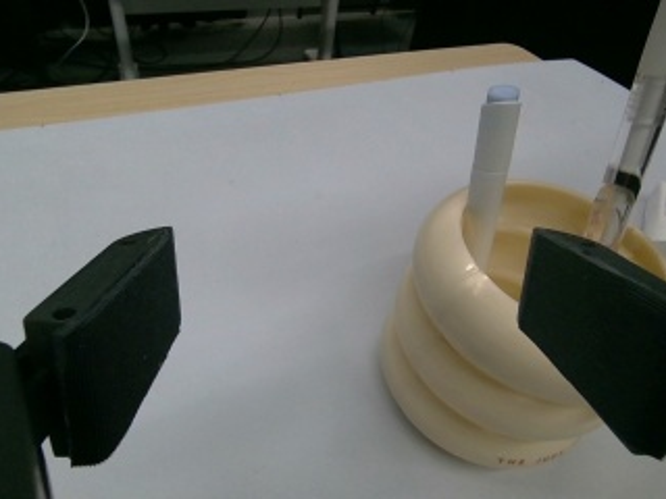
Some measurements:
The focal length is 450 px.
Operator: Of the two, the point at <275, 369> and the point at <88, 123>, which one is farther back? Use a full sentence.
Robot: Given the point at <275, 369> and the point at <88, 123>, the farther one from the lens is the point at <88, 123>.
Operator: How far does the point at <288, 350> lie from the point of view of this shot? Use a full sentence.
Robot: The point at <288, 350> appears at a camera distance of 238 millimetres.
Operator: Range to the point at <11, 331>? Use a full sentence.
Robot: The range from the camera to the point at <11, 331> is 223 millimetres.
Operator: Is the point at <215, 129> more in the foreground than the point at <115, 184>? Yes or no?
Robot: no
